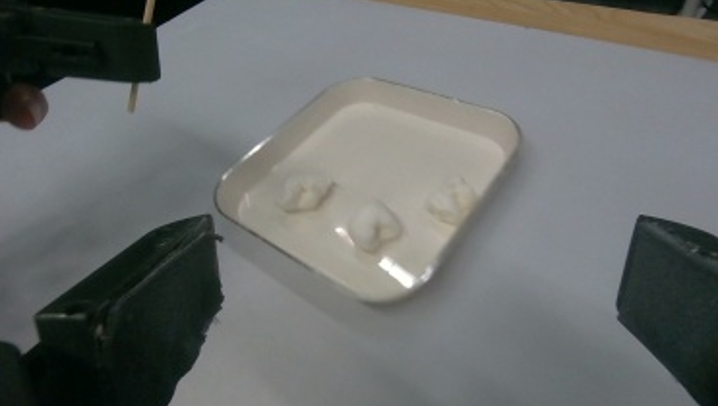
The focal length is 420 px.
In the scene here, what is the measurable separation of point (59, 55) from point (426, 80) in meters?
0.24

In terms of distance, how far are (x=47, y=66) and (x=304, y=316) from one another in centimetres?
15.0

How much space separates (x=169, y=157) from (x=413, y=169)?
0.19 metres

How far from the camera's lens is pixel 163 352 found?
69mm

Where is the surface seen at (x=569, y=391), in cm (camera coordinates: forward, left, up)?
(16.4, -8.5, -7.6)

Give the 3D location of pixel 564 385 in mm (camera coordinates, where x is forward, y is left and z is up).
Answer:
(166, -83, -74)

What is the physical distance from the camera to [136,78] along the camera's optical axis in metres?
0.17

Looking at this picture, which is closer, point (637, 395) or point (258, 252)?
point (637, 395)

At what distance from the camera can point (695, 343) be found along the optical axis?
0.225ft

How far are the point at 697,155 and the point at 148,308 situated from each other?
0.920 feet

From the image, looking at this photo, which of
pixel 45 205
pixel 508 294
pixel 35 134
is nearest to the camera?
pixel 508 294

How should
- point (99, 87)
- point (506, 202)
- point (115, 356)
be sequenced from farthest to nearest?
point (99, 87) → point (506, 202) → point (115, 356)

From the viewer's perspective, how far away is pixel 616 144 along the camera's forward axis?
247mm

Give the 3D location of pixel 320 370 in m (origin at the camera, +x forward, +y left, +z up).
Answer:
(0.192, 0.018, -0.077)

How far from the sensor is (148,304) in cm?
6.5

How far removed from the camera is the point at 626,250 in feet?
0.66

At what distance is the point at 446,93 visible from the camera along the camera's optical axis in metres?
0.31

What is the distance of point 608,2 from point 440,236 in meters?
1.76

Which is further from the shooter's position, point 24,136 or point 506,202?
point 24,136

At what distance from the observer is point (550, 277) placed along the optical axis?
199 millimetres

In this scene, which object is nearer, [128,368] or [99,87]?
[128,368]

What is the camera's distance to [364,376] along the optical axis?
0.19 metres

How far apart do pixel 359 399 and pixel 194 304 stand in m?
0.12
